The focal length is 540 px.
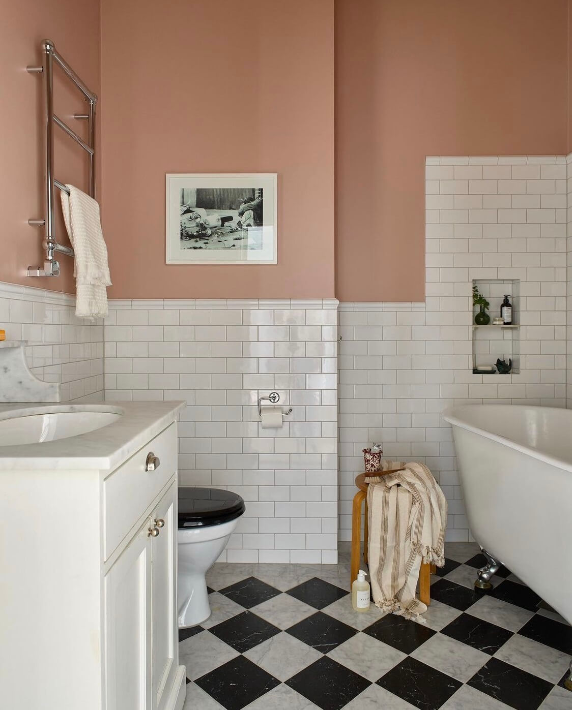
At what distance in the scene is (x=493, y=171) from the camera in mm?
3154

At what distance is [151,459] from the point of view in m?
1.30

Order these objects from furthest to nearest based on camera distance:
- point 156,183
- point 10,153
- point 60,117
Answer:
point 156,183 → point 60,117 → point 10,153

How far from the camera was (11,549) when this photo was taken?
0.95m

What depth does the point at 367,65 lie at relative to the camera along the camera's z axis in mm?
3152

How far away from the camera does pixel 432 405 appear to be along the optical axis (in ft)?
10.4

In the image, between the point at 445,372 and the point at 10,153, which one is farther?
the point at 445,372

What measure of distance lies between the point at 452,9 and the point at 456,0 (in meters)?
0.06

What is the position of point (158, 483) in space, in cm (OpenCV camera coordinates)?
(-34, 34, 144)

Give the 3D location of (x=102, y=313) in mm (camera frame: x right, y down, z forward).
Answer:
(-818, -186, 2395)

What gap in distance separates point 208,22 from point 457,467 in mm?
2653

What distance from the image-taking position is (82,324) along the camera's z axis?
2574 millimetres

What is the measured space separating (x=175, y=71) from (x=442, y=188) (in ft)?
5.32

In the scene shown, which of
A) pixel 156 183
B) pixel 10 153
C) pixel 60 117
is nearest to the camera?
pixel 10 153

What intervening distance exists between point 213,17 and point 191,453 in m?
2.31

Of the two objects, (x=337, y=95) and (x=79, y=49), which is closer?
(x=79, y=49)

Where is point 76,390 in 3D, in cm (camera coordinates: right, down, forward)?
(-98, 16, 251)

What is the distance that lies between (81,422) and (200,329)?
130cm

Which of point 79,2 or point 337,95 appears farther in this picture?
point 337,95

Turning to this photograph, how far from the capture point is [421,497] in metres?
2.37

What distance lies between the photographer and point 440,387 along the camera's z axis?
317 centimetres

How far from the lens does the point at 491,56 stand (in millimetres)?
3141

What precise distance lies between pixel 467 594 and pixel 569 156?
8.11 feet
